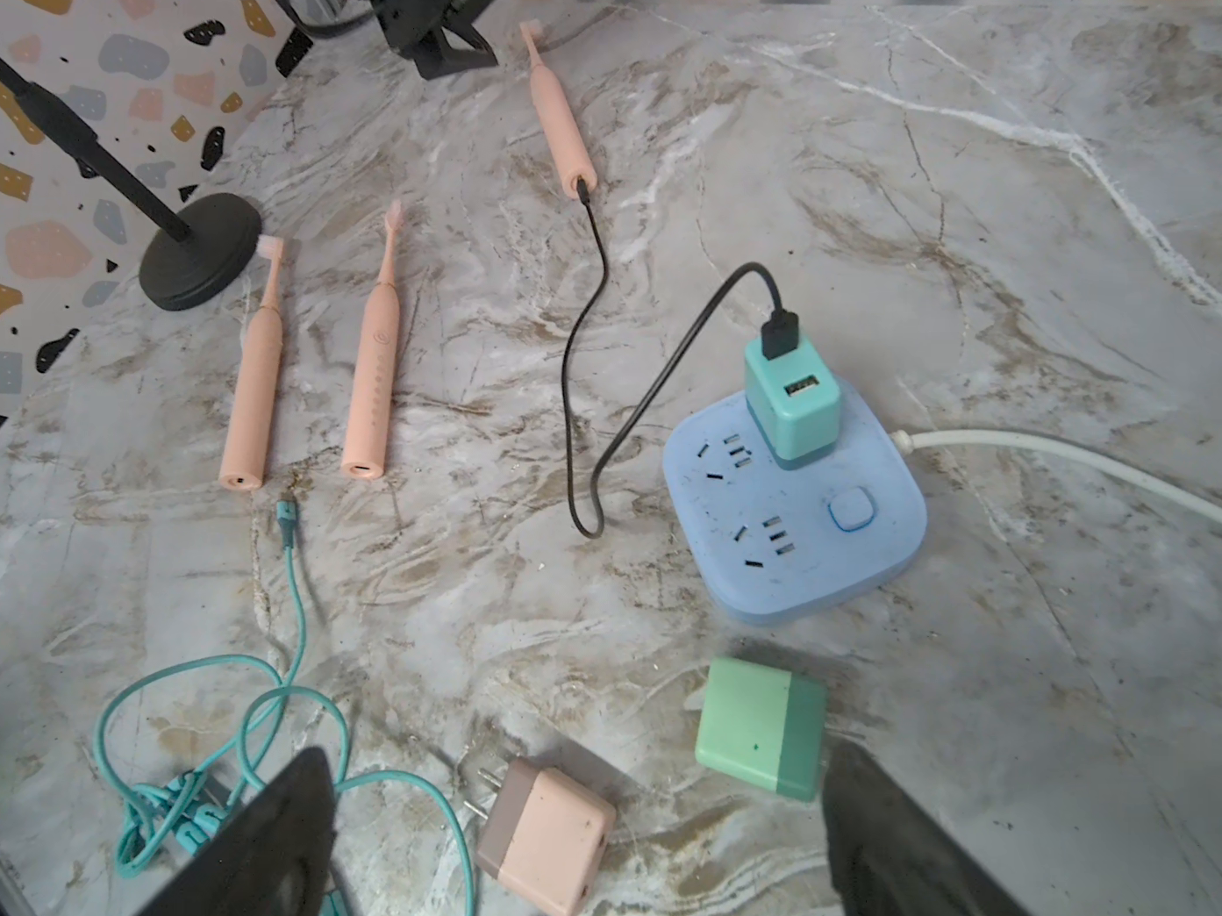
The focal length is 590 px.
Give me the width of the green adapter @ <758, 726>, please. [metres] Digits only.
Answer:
0.045
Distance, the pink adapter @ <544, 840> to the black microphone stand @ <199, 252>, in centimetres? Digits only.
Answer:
50.6
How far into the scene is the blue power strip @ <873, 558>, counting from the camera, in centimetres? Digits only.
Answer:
23.9
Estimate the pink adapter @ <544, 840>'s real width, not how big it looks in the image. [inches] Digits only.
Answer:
1.9
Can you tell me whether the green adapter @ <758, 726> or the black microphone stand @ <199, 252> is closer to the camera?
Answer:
green adapter
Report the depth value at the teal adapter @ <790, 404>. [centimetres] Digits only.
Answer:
22.7
